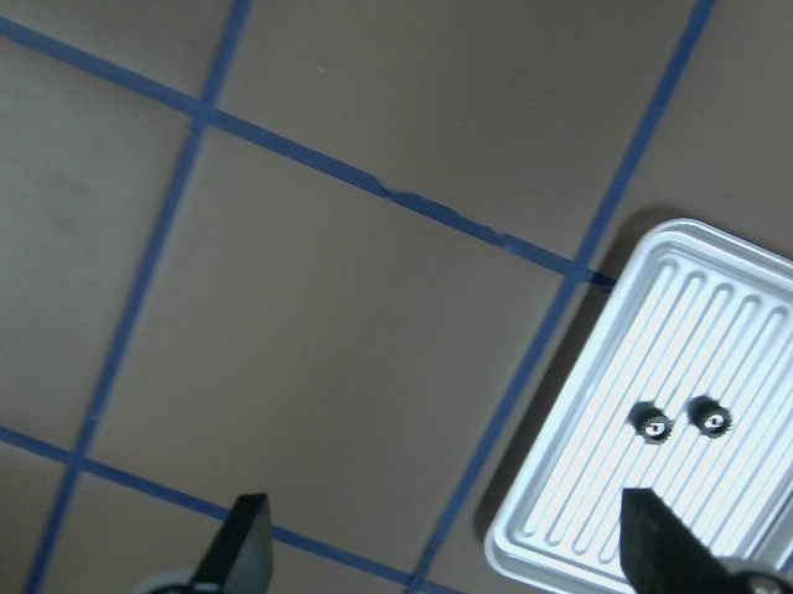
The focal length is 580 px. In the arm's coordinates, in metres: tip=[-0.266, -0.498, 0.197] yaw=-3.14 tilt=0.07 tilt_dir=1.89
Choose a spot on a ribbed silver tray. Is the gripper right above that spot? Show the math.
Ribbed silver tray: pixel (582, 496)
Spot straight below the gripper: (412, 333)
Gap right in the image ≈ 0.113 m
Gap up in the image ≈ -0.116 m
Image right, in the arm's axes = (cos(yaw), sin(yaw)) = (cos(-3.14), sin(-3.14)) = (-1.000, -0.002)
Image up, in the arm's axes = (-sin(yaw), cos(yaw)) = (0.002, -1.000)
Move = gap right × image right + gap up × image up = 0.113 × (-1.000, -0.002) + (-0.116) × (0.002, -1.000) = (-0.113, 0.116) m
Target = tip + move = (-0.266, -0.498) + (-0.113, 0.116) = (-0.379, -0.382) m
Distance to move = √((-0.113)² + 0.116²) = 0.162 m
Lined up (within 0.02 m)? 0.162 ≥ 0.02, so no
